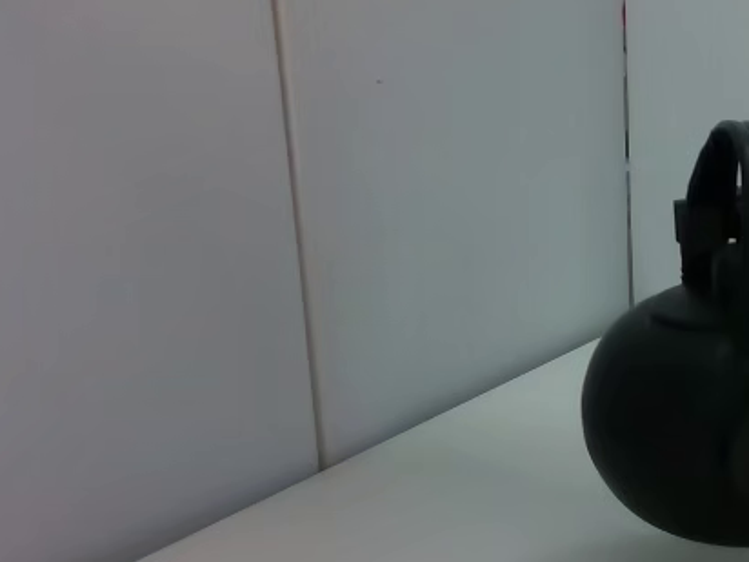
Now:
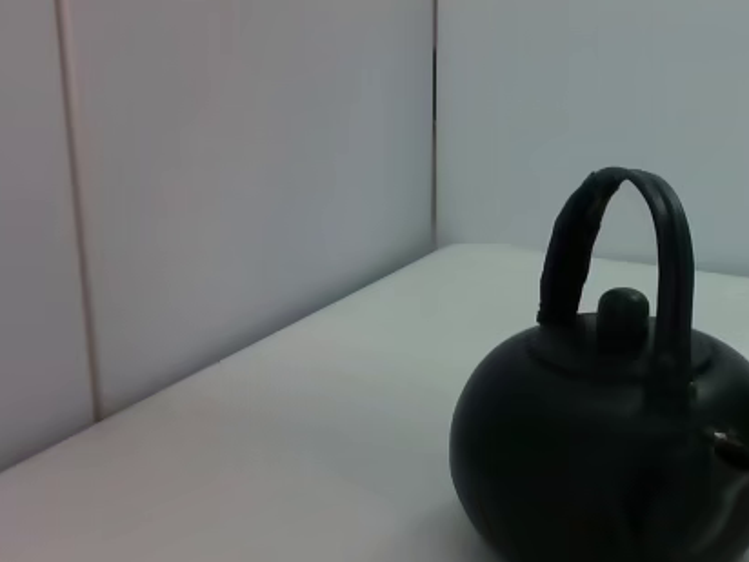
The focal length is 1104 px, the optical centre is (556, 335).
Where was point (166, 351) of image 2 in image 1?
[381, 410]
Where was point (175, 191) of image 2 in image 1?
[388, 264]
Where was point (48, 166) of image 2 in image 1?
[278, 242]
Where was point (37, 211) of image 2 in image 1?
[269, 282]
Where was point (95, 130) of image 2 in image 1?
[318, 210]
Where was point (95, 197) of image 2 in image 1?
[318, 269]
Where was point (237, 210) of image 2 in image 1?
[443, 281]
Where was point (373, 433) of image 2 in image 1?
[564, 480]
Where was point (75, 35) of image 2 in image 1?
[301, 128]
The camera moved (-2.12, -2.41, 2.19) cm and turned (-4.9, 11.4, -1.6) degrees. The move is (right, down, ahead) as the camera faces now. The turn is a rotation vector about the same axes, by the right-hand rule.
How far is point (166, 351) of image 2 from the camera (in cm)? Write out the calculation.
In image 1: (381, 410)
Lens distortion: small
With the camera's turn undone = (381, 410) rotated by (4.9, -11.4, 1.6) degrees = (145, 308)
Parallax in y = 308 - 351 = -43 px
Pixels from centre = 308 - 335 = -27 px
Depth = (focal length · move down - pixels from centre · move ahead) / parallax = (1104 · (-2.41) - (-27) · 2.19) / (-43) = (-2660.64 - (-59.13)) / (-43) = -2601.51 / (-43) = 60.5 cm
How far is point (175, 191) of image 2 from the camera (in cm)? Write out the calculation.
In image 1: (388, 264)
Lens distortion: small
With the camera's turn undone = (388, 264) rotated by (4.9, -11.4, 1.6) degrees = (154, 154)
Parallax in y = 154 - 191 = -37 px
Pixels from centre = 154 - 335 = -181 px
Depth = (focal length · move down - pixels from centre · move ahead) / parallax = (1104 · (-2.41) - (-181) · 2.19) / (-37) = (-2660.64 - (-396.39)) / (-37) = -2264.25 / (-37) = 61.2 cm
